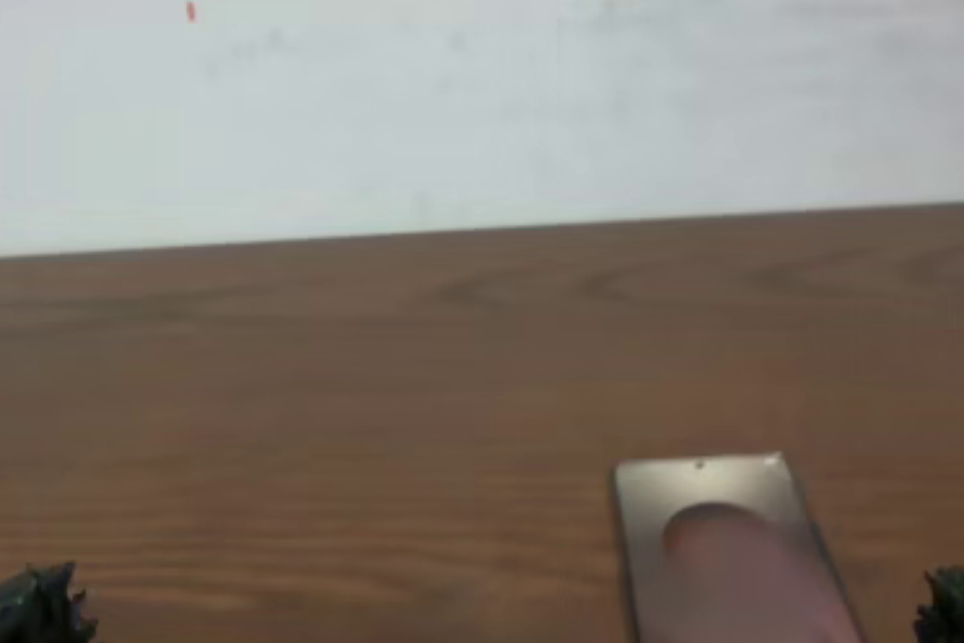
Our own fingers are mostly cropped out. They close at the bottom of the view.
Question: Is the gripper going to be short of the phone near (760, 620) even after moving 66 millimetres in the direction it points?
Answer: Yep

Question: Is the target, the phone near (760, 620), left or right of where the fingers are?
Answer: Right

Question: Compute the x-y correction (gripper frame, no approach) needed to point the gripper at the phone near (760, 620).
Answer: 98 millimetres to the right, then 150 millimetres down

